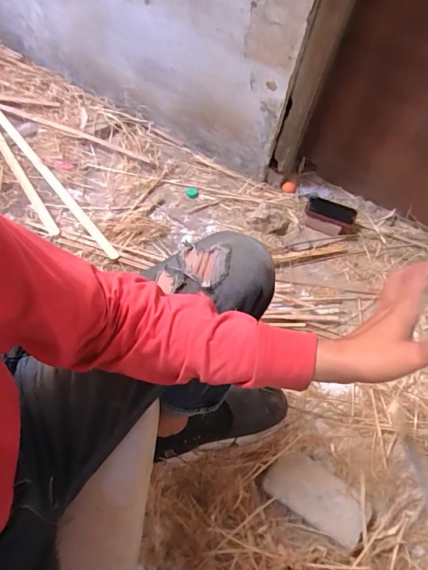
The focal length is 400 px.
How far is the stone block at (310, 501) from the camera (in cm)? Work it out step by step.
Edge pixels: (269, 466), (362, 532)
Actual size ≈ 23.1 cm
Size in pixels = √((362 - 269)² + (532 - 466)²) = 114 px
Depth = focal length · actual size / size in pixels = 400 · 23.1 / 114 = 81.1 cm
